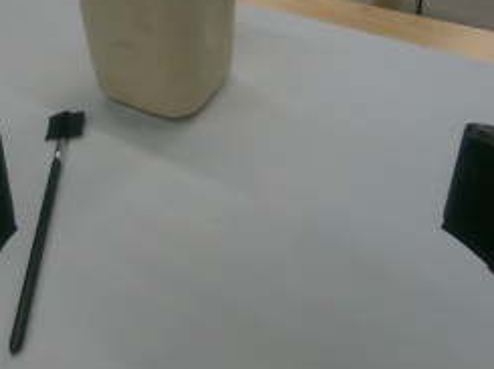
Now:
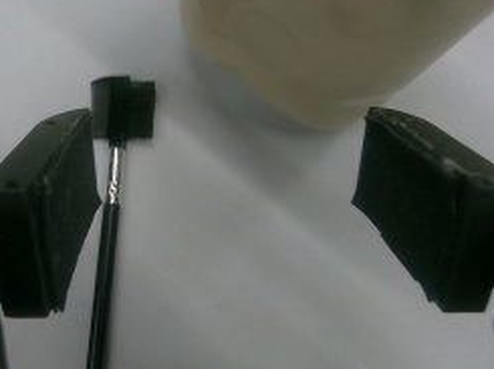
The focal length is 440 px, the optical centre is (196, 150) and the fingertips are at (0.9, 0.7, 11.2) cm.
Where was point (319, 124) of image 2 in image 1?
[180, 113]
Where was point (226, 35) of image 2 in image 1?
[115, 68]
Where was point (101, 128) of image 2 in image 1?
[51, 135]
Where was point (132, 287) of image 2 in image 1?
[67, 217]
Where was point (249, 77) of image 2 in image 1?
[135, 96]
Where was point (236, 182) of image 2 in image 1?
[134, 150]
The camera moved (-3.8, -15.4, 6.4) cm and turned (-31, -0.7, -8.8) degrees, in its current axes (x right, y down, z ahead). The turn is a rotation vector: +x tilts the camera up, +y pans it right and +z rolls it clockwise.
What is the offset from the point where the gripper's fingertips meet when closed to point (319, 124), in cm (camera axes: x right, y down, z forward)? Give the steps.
In image 1: (180, 113)
Lens distortion: small
With the camera's turn undone = (180, 113) rotated by (31, 0.7, 8.8) degrees = (211, -169)
Parallax in y = -169 − 124 = -293 px
Pixels from centre = -169 − 150 = -319 px
Depth = (focal length × move down − pixels from centre × move ahead) ÷ parallax = (440 × (-15.4) − (-319) × 6.4) ÷ (-293) = (-6776 − (-2041.6)) ÷ (-293) = -4734.4 ÷ (-293) = 16.2 cm
Right of the camera = (x − centre x) × depth ÷ focal length = (319 − 196) × 16.2 ÷ 440 = 4.5 cm
Down from the camera = (y − centre y) × depth ÷ focal length = (124 − 150) × 16.2 ÷ 440 = -1.0 cm
From the fingertips = (right, down, depth) − fingertips = (4.5, -1.0, 16.2) − (0.9, 0.7, 11.2) = (3.6, -1.7, 5.0) cm
If I closed now, would that point be between the fingertips? no
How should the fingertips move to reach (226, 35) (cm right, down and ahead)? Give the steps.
In image 1: (115, 68)
Lens distortion: small
With the camera's turn undone = (115, 68) rotated by (31, 0.7, 8.8) degrees = (136, -256)
Parallax in y = -256 − 35 = -291 px
Pixels from centre = -256 − 150 = -406 px
Depth = (focal length × move down − pixels from centre × move ahead) ÷ parallax = (440 × (-15.4) − (-406) × 6.4) ÷ (-291) = (-6776 − (-2598.4)) ÷ (-291) = -4177.6 ÷ (-291) = 14.4 cm
Right of the camera = (x − centre x) × depth ÷ focal length = (226 − 196) × 14.4 ÷ 440 = 1.0 cm
Down from the camera = (y − centre y) × depth ÷ focal length = (35 − 150) × 14.4 ÷ 440 = -3.8 cm
From the fingertips = (right, down, depth) − fingertips = (1.0, -3.8, 14.4) − (0.9, 0.7, 11.2) = (0.1, -4.5, 3.2) cm
If I closed now, would that point be between the fingertips? no
